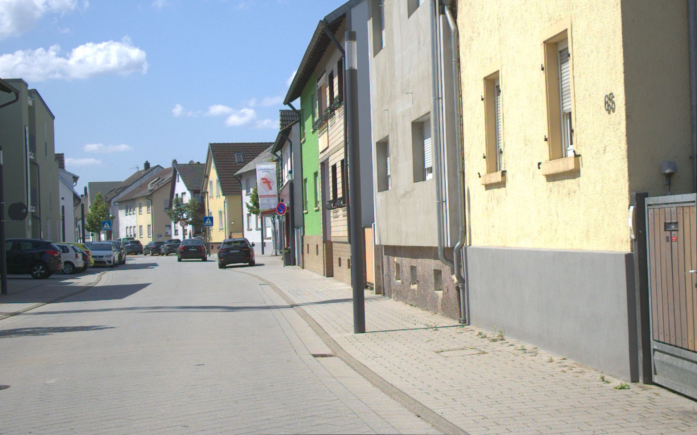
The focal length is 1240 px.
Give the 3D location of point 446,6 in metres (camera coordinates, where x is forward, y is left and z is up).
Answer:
(19.16, -1.55, 3.17)

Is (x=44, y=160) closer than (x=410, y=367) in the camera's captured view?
No

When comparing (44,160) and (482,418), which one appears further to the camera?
(44,160)

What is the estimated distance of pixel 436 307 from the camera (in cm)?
2221

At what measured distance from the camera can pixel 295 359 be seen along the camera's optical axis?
1563 cm

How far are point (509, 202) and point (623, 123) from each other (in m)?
4.81

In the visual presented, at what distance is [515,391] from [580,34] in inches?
151

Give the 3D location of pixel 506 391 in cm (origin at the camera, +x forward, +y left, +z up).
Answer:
(1141, -147, -163)

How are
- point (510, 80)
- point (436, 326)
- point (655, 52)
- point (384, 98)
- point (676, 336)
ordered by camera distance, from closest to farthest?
point (676, 336) < point (655, 52) < point (510, 80) < point (436, 326) < point (384, 98)

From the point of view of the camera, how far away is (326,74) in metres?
44.2

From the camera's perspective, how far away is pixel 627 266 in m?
11.4

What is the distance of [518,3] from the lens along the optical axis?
51.3 ft

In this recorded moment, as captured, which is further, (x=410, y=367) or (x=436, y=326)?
(x=436, y=326)

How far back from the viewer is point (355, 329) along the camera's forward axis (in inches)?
773

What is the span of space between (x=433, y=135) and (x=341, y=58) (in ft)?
53.8

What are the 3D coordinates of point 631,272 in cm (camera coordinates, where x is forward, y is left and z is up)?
(1136, -261, -54)

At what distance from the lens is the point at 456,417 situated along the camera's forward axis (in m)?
10.2

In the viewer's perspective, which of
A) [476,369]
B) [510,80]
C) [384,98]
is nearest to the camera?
[476,369]

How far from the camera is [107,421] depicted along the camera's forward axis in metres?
10.2

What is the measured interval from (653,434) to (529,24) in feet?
24.3

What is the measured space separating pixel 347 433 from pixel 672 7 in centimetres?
498

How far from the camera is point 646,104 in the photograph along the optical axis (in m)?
11.3

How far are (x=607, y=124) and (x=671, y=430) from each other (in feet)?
13.3
